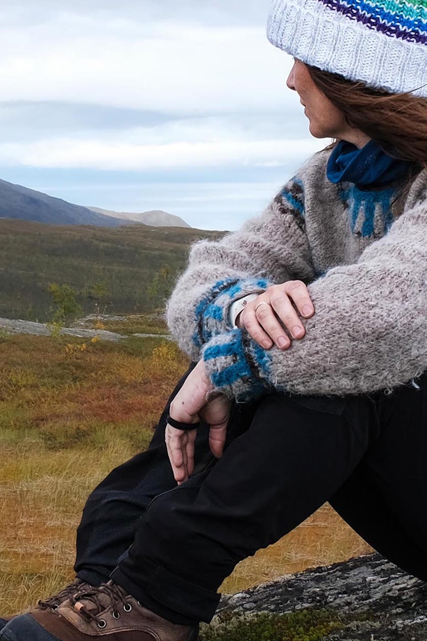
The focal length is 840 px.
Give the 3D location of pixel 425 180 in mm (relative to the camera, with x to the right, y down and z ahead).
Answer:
(628, -413, 2447)

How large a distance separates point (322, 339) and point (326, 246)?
109cm

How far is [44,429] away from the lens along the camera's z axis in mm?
13935

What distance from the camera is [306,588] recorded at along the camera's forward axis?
3143 mm

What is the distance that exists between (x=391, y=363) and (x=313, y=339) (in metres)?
0.20

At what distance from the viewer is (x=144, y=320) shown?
4737 cm

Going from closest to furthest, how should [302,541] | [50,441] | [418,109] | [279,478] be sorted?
1. [279,478]
2. [418,109]
3. [302,541]
4. [50,441]

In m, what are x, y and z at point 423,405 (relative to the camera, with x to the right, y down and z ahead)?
(0.54, 0.22, 2.14)

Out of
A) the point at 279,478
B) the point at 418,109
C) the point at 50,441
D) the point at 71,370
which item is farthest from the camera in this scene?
the point at 71,370

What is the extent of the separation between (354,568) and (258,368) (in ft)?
5.10

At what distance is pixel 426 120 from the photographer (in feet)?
8.02

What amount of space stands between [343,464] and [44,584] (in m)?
4.67

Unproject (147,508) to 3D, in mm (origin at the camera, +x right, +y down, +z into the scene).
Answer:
(-196, 561, 2547)

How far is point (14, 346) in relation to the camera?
74.1 feet

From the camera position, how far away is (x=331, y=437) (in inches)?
80.1

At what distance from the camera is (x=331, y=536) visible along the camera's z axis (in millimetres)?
7799

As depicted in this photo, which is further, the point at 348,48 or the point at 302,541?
the point at 302,541

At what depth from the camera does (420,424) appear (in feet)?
7.01

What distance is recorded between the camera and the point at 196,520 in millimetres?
2077

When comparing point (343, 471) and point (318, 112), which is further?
point (318, 112)

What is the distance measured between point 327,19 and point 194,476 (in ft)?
4.77

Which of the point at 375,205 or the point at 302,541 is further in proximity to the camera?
the point at 302,541

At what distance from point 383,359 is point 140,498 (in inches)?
41.9
